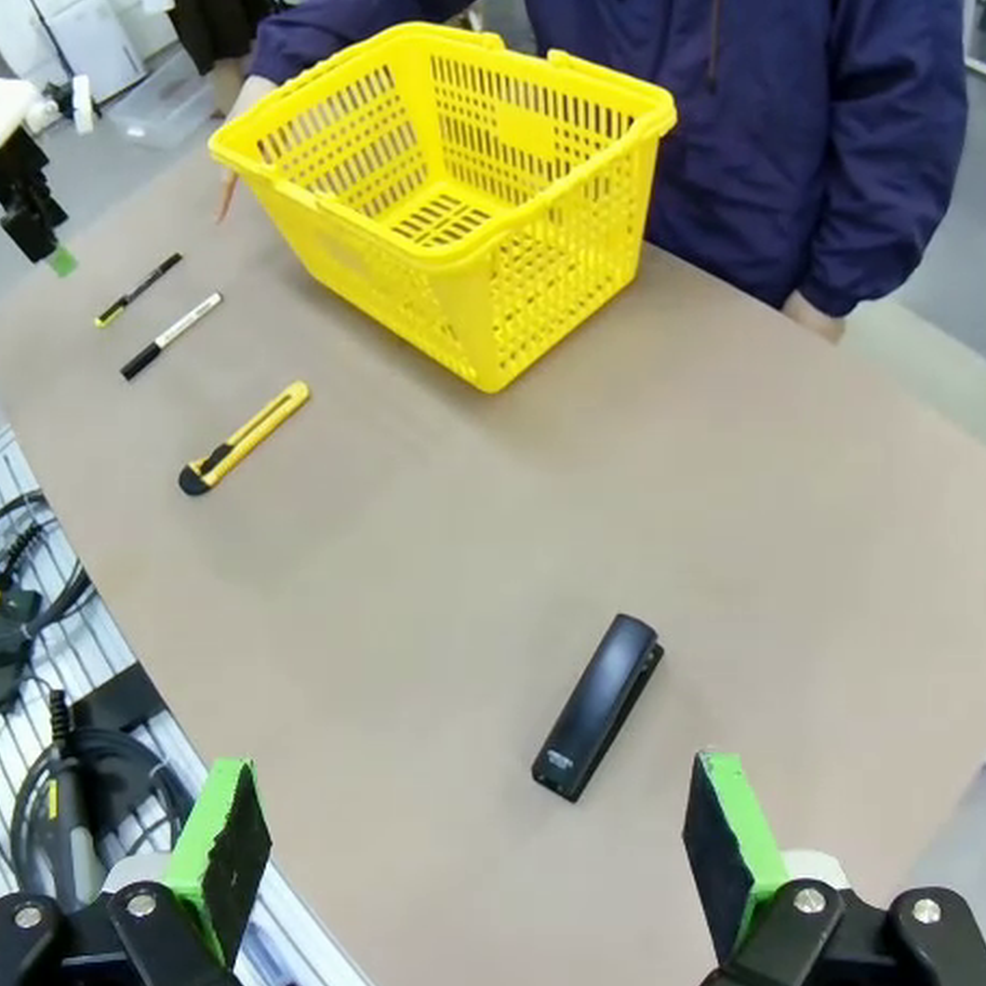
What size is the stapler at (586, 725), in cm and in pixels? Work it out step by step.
Physical size ≈ 11.7 cm
Endpoints: (549, 790), (645, 624)
Size in pixels = √((645 - 549)² + (790 - 624)²) = 192 px
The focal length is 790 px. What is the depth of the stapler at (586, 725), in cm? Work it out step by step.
Distance = focal length · physical size / size in pixels = 790 · 11.7 / 192 = 48.1 cm
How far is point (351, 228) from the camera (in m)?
0.53
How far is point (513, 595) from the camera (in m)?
0.56
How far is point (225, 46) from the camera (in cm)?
200.1
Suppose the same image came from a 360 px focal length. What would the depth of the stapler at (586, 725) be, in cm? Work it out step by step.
Distance = focal length · physical size / size in pixels = 360 · 11.7 / 192 = 21.9 cm
